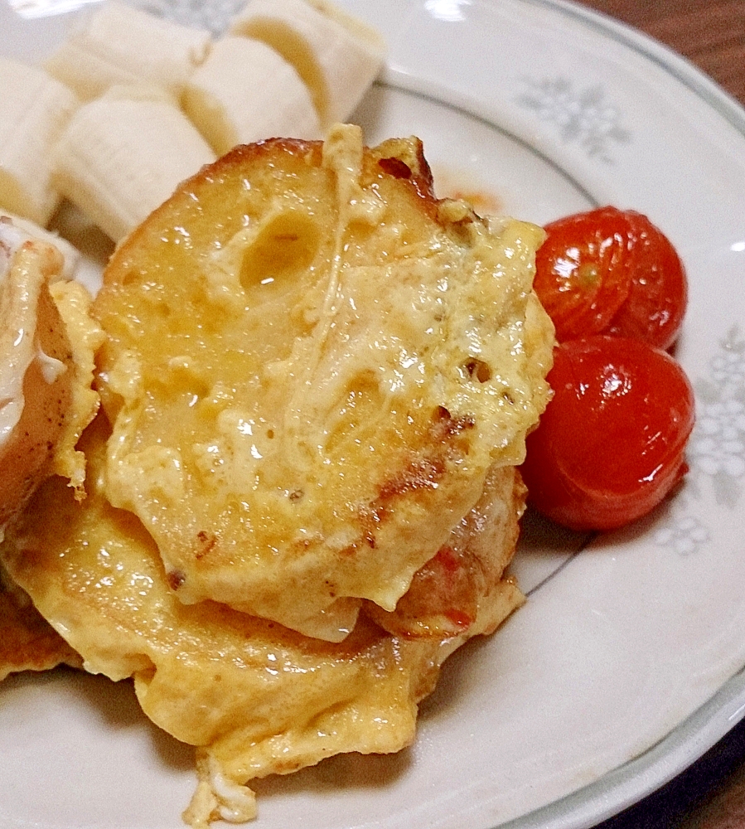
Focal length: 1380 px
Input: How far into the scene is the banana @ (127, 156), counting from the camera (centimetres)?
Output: about 24.6 centimetres
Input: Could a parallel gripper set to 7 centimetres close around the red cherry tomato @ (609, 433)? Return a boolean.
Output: true
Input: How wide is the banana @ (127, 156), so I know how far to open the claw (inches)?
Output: about 1.0 inches
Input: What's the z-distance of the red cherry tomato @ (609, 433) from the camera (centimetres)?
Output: about 21.3 centimetres
